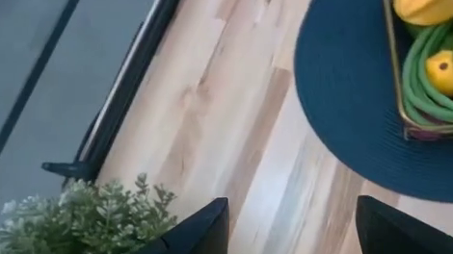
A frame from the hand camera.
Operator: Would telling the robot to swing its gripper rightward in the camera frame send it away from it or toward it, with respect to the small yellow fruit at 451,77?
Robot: toward it
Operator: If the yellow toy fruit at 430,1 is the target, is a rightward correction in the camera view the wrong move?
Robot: no
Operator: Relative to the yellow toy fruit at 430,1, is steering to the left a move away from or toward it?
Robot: away from
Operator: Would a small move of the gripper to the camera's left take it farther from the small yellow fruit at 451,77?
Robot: yes
